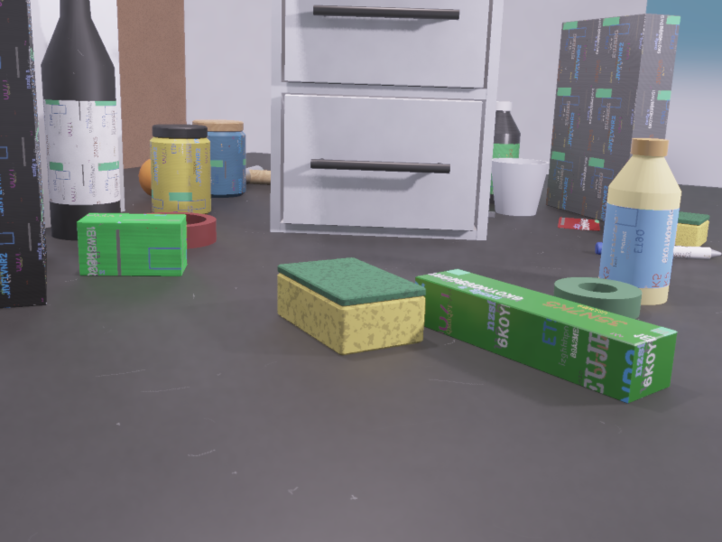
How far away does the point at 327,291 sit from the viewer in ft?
1.72

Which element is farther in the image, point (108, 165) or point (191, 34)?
point (191, 34)

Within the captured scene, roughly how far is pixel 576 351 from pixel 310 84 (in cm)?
52.6

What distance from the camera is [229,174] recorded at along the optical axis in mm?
1175

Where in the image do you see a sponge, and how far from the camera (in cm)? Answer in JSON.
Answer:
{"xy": [351, 304], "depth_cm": 51.1}

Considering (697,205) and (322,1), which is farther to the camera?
(697,205)

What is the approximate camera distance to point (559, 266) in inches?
31.64

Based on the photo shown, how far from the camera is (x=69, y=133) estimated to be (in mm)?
819

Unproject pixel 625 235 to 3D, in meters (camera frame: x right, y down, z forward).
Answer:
(0.227, -0.031, 0.660)

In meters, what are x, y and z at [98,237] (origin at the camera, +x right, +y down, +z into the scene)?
(-0.236, -0.030, 0.693)

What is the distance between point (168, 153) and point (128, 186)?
1.091 feet

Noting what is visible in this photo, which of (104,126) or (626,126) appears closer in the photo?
(104,126)

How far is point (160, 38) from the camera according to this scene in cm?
200.2

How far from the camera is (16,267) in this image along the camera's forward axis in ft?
1.95

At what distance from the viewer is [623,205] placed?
658mm

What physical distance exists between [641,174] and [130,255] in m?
0.45

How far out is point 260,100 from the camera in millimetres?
3751

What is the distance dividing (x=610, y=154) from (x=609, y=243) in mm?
432
